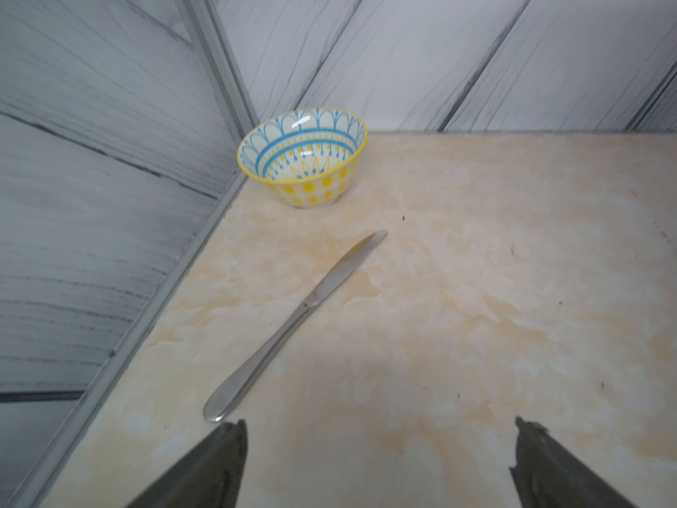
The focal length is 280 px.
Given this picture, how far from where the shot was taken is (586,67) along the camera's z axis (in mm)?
275

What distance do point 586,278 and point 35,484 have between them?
1.245ft

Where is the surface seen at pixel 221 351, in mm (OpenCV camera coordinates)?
(-83, 66, 211)

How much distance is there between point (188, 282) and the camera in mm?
261

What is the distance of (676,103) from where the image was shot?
27.4cm

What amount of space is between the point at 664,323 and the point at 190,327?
33.7 centimetres

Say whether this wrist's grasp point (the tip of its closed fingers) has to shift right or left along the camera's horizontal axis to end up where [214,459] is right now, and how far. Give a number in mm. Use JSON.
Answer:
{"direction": "left", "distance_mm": 43}

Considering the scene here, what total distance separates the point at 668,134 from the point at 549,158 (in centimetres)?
15.0

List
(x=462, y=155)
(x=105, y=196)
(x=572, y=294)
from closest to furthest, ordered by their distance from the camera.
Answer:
(x=572, y=294)
(x=105, y=196)
(x=462, y=155)

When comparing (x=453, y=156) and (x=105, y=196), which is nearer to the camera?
(x=105, y=196)

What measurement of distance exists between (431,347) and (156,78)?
14.34 inches

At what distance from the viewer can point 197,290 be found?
25.3 cm

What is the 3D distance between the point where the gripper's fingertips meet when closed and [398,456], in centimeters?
7.9

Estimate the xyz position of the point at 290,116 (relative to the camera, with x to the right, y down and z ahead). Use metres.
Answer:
(-0.050, -0.142, 0.331)

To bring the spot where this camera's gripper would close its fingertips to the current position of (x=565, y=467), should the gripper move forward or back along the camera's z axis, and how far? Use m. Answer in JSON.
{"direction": "back", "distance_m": 0.031}

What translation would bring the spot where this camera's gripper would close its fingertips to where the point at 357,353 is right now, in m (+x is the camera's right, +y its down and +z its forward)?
(0.003, 0.008, 0.098)

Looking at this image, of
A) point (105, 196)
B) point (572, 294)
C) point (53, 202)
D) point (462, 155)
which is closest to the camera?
point (572, 294)

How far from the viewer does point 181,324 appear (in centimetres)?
23.2

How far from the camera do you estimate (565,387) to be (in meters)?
0.154

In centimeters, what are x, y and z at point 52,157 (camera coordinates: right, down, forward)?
(-22.0, -6.9, 25.2)

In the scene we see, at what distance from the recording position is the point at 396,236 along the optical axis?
24.9 centimetres

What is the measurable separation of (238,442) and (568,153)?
0.379 meters

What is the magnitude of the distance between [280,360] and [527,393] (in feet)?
0.518

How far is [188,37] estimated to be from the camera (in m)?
0.343

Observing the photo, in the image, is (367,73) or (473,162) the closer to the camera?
(473,162)

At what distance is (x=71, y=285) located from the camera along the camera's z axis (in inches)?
10.29
